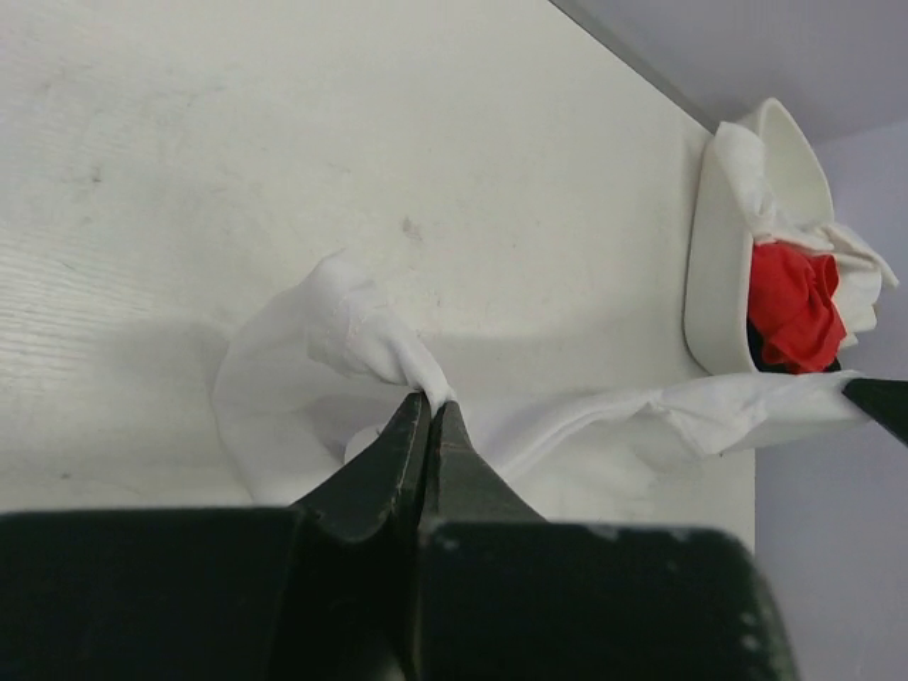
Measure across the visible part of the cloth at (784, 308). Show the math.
True size ~ 8.8 cm
Endpoints: (747, 312), (834, 303)
Size in the image = sqrt((834 - 747)**2 + (312 - 303)**2) = 87 px
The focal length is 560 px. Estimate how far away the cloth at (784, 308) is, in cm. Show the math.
Depth = focal length * true size / size in the image = 560 * 8.8 / 87 = 56.6 cm
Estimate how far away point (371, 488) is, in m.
0.085
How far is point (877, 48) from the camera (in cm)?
60.5
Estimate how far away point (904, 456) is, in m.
0.698
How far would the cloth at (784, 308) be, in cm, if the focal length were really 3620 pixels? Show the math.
Depth = focal length * true size / size in the image = 3620 * 8.8 / 87 = 366.2 cm
